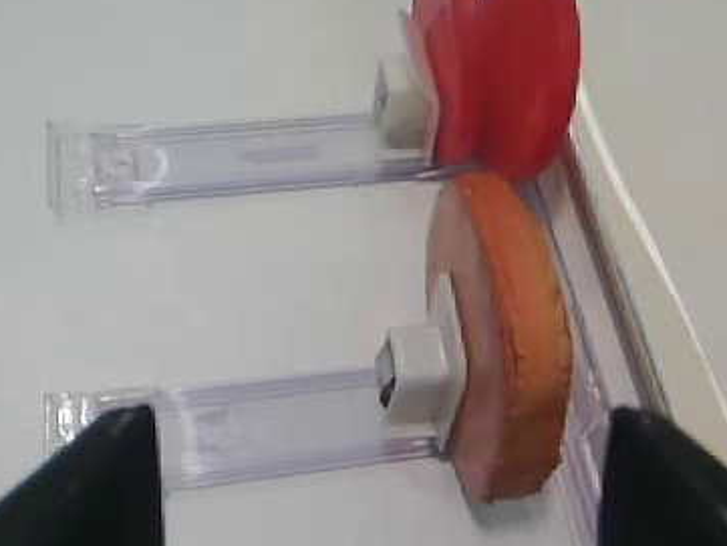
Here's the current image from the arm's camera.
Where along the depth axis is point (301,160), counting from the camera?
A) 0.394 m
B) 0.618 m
A
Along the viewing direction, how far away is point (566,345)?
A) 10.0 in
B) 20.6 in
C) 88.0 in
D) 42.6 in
A
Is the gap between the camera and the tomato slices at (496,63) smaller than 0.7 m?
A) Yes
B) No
A
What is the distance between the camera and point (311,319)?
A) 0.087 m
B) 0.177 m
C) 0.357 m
C
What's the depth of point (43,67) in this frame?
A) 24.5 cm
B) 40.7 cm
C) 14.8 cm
B
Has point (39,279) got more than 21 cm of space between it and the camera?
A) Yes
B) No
A
